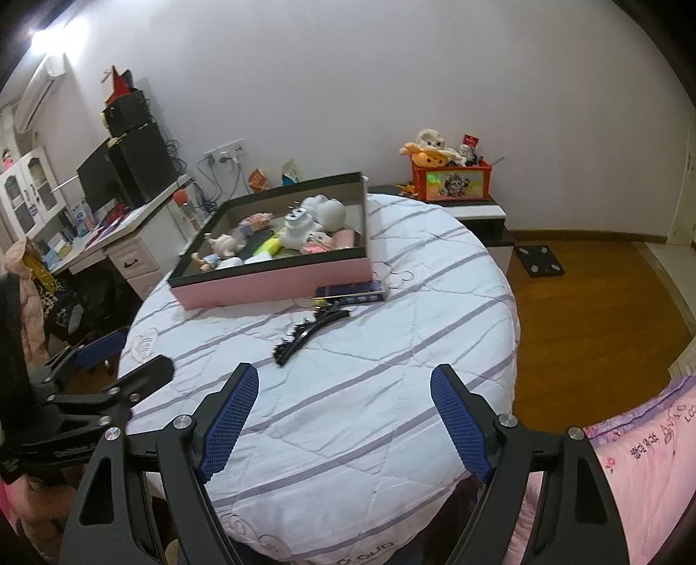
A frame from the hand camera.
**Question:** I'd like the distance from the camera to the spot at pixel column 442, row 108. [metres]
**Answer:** 0.93 m

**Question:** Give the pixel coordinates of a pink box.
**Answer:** column 279, row 283

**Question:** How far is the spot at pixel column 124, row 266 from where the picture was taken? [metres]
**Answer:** 0.96 m

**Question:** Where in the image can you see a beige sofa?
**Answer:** I don't see the beige sofa anywhere in the frame.

